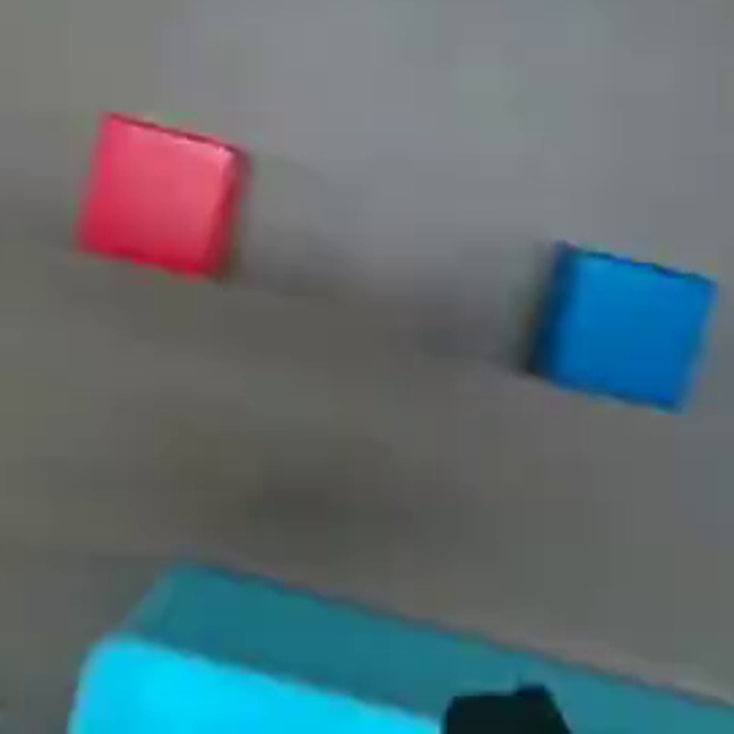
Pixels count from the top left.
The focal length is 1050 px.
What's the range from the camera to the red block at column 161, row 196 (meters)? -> 0.376 meters from the camera.
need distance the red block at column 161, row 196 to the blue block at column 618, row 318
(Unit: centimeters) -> The distance is about 17.0 centimeters.
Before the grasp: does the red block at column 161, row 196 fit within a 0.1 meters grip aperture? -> Yes
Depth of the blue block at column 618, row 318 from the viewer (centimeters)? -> It's roughly 37.5 centimeters from the lens.
